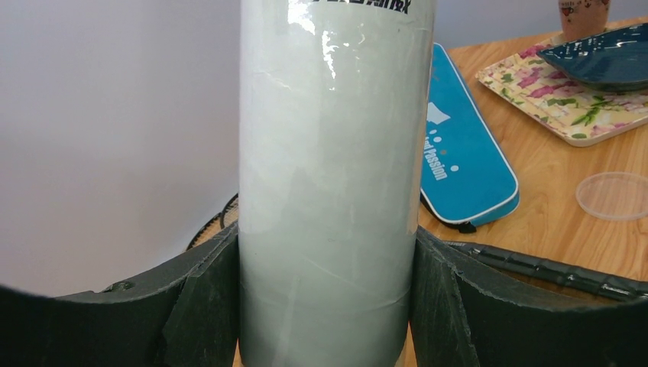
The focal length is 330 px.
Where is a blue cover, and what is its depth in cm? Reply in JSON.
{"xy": [458, 153], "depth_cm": 46.9}
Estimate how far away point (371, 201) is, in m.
0.092
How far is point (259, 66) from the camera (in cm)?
8.9
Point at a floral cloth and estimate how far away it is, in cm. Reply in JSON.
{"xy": [550, 92], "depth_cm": 50.8}
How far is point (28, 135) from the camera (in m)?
0.500
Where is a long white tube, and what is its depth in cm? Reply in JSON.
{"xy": [336, 153], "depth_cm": 8.8}
